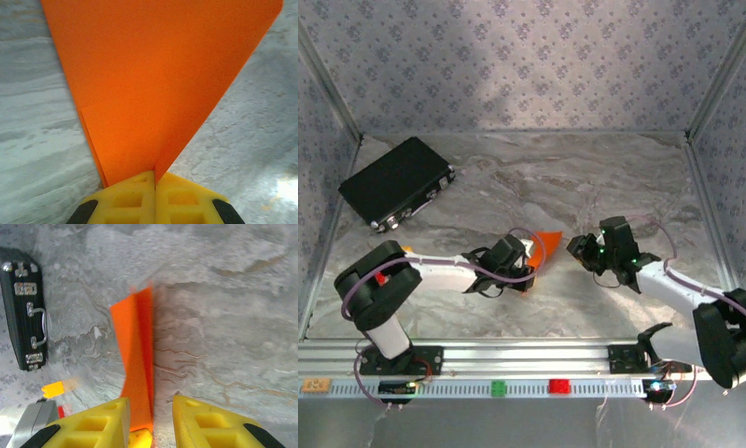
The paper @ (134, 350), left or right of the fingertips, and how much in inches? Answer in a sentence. Lining my fingers up with the paper @ (134, 350) takes a sideways move of 0.6 inches left.
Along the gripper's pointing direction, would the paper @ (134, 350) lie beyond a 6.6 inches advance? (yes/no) no
